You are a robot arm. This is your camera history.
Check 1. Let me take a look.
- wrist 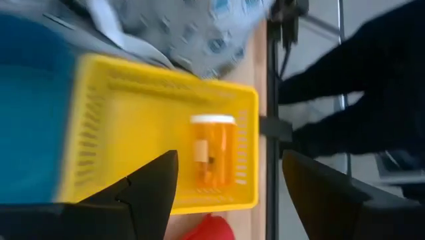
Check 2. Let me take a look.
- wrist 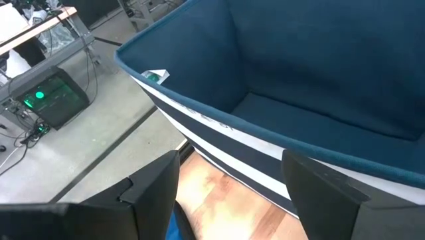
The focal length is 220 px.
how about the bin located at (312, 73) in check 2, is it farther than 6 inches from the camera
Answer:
Yes
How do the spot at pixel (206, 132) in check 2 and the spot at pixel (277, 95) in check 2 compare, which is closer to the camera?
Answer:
The spot at pixel (206, 132) in check 2
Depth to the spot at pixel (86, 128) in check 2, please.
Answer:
86.9 inches
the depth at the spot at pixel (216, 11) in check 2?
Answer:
15.7 inches
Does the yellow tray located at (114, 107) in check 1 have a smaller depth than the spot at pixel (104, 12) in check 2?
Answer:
Yes
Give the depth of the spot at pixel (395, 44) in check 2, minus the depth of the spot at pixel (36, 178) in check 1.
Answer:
4.4 inches
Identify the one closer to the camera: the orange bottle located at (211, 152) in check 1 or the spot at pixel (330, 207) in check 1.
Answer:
The spot at pixel (330, 207) in check 1
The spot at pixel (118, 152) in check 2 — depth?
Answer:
71.3 inches
